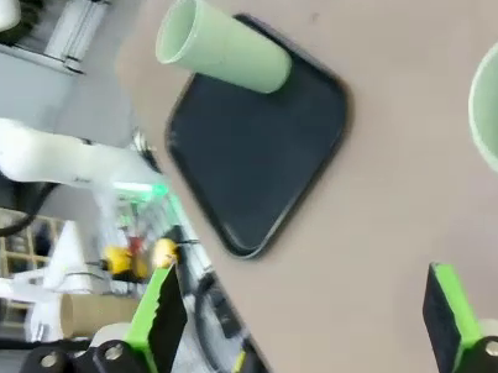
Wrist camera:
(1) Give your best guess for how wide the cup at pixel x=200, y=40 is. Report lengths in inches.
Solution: About 2.9 inches, judging by the image.
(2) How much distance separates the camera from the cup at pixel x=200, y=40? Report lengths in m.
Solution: 0.480 meters, roughly.
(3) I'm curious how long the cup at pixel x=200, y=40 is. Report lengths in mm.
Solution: Best guess, 174 millimeters.
